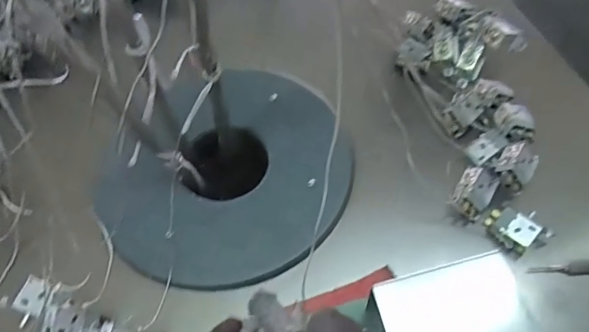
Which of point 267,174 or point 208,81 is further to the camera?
point 267,174

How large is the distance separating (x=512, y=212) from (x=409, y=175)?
12.7cm

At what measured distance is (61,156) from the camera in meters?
0.739

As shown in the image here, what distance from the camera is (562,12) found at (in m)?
1.104

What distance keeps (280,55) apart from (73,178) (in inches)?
16.33

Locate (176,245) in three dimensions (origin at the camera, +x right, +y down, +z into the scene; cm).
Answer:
(-13.2, 9.0, 51.9)

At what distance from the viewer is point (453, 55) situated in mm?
610

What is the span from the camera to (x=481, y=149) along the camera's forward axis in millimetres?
532

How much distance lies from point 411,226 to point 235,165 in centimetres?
23.2

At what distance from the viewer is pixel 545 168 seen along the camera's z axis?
55.2 centimetres

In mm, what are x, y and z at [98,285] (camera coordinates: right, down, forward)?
(-206, 127, 489)

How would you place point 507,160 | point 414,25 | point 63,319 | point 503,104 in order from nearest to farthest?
point 63,319 → point 507,160 → point 503,104 → point 414,25

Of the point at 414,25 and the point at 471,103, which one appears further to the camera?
the point at 414,25

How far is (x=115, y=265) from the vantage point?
49.5cm

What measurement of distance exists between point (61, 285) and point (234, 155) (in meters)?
0.236

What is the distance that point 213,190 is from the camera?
1.960 feet

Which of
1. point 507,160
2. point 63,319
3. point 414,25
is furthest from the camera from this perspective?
point 414,25

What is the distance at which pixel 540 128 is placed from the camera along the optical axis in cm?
57.4

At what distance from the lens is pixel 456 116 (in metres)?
0.564

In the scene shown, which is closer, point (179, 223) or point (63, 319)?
point (63, 319)

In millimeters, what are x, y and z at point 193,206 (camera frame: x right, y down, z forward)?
(-121, 50, 558)

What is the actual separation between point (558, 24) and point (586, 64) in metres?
0.135

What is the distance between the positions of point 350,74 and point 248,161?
1.134 feet
